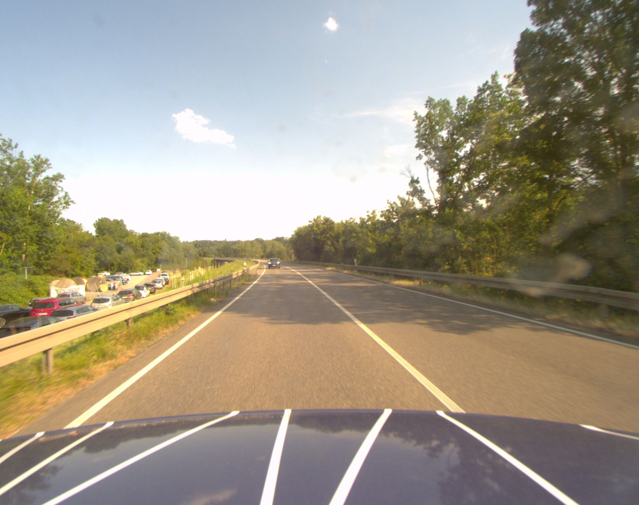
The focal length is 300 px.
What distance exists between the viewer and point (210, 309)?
966 centimetres

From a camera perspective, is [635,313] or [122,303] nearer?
[635,313]

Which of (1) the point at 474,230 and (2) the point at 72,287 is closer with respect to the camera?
(1) the point at 474,230

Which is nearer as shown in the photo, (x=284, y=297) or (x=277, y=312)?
(x=277, y=312)

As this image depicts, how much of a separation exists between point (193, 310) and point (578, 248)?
11.4 meters

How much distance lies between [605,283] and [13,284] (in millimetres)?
43477

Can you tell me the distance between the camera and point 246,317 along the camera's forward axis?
328 inches

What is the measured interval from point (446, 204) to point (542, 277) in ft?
33.3

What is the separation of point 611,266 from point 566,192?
2.83m

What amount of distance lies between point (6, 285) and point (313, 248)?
47.5m

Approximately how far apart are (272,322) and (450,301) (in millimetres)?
6472

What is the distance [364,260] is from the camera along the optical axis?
103 ft

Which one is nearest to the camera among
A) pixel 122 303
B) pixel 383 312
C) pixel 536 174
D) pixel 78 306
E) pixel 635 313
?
pixel 635 313

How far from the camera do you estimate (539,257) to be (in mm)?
10530

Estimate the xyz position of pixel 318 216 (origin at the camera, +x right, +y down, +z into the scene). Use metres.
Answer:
(-0.83, -7.90, 66.94)

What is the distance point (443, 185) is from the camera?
1955 cm

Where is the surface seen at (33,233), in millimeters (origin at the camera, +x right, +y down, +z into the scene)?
(-38378, -2499, 35697)

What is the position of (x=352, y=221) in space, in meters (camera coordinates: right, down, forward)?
(4.07, -4.13, 40.92)

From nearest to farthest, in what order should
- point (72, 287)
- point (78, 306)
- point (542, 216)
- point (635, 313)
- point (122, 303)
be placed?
point (635, 313) → point (542, 216) → point (78, 306) → point (122, 303) → point (72, 287)

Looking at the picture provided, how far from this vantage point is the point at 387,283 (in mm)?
17281

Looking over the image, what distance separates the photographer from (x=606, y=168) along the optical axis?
28.3ft

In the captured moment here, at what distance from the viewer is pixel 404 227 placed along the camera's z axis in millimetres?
29577

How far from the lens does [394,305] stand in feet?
32.5
